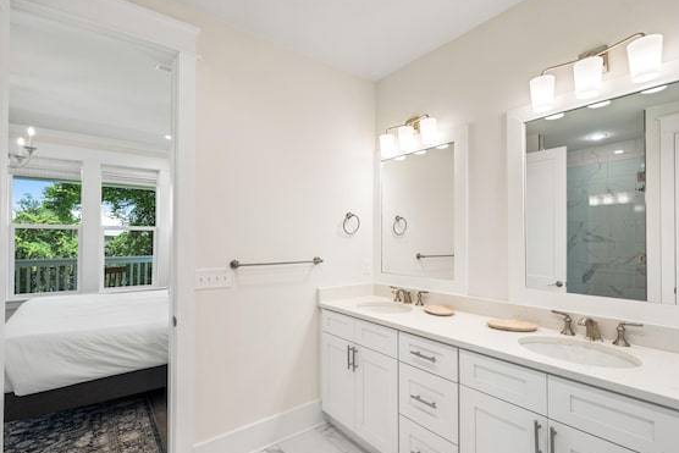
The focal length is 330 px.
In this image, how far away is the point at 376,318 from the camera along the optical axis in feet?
6.28

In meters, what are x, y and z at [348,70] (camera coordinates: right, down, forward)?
(0.08, -1.21, 2.62)

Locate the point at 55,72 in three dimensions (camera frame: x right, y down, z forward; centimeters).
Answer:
(-227, -123, 280)

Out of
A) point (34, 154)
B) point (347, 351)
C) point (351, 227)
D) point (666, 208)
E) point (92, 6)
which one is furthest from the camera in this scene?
point (34, 154)

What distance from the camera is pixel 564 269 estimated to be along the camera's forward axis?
5.46 feet

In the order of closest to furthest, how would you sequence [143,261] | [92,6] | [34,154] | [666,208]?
[666,208], [92,6], [34,154], [143,261]

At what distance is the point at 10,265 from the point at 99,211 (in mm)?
1079

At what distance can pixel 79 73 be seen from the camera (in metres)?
2.81

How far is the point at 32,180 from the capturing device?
4.29m

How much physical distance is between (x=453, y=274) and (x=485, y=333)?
0.61 metres

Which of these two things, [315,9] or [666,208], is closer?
[666,208]

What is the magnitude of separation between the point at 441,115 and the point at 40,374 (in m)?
3.18

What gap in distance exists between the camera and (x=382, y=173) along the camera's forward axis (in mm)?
2703

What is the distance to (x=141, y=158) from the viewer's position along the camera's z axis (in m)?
4.76

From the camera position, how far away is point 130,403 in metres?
2.76

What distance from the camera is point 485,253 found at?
199 cm

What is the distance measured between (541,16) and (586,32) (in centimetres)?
27

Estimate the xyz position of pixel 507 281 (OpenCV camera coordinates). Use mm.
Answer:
(969, 317, 1870)

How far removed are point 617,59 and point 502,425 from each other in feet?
5.55

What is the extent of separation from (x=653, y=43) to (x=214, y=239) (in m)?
2.28

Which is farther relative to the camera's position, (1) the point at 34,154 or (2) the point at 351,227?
(1) the point at 34,154

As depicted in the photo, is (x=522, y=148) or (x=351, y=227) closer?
(x=522, y=148)

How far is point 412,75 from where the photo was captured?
250 cm
